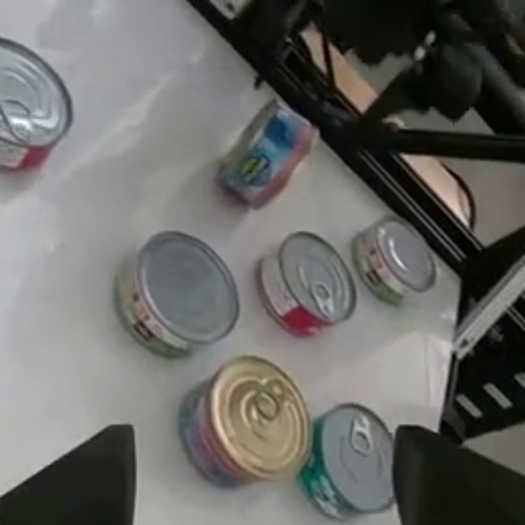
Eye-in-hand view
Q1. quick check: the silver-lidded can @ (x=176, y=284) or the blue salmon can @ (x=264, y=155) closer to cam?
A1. The silver-lidded can is in front.

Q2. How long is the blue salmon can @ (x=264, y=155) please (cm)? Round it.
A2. around 8 cm

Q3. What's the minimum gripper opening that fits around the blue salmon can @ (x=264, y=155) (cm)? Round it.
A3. About 5 cm across.

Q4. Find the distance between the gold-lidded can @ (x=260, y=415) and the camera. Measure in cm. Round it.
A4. 44 cm, roughly.

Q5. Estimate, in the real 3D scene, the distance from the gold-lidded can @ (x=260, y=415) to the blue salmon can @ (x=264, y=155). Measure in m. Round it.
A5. Roughly 0.23 m in a straight line.

